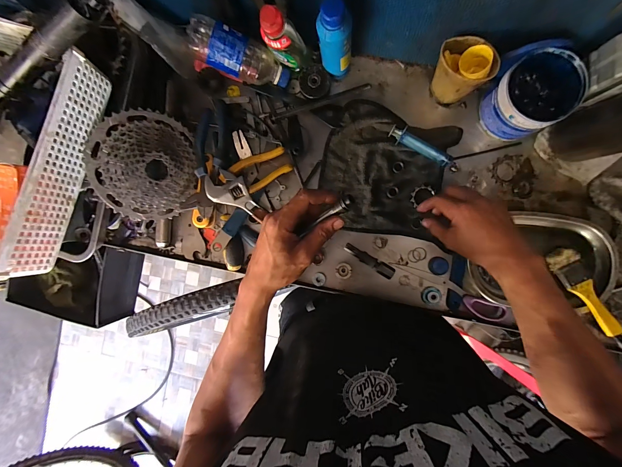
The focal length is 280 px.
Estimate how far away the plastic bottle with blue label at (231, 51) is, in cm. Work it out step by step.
Edge pixels: (188, 36), (290, 76)
Real size ≈ 18.4 cm
Apparent size = sqrt((290 - 188)^2 + (76 - 36)^2) = 110 px
Distance from the camera = focal length * real size / apparent size = 280 * 18.4 / 110 = 46.8 cm
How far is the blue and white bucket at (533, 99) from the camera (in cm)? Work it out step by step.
Edge pixels: (486, 132), (580, 59)
Real size ≈ 18.4 cm
Apparent size = sqrt((580 - 486)^2 + (132 - 59)^2) = 119 px
Distance from the camera = focal length * real size / apparent size = 280 * 18.4 / 119 = 43.3 cm
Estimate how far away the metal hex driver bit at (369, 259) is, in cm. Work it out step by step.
Edge pixels: (345, 245), (393, 276)
Real size ≈ 10.1 cm
Apparent size = sqrt((393 - 345)^2 + (276 - 245)^2) = 57 px
Distance from the camera = focal length * real size / apparent size = 280 * 10.1 / 57 = 49.6 cm
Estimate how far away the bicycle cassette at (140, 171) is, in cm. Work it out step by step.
Edge pixels: (84, 163), (196, 163)
Real size ≈ 18.5 cm
Apparent size = 196 - 84 = 112 px
Distance from the camera = focal length * real size / apparent size = 280 * 18.5 / 112 = 46.2 cm
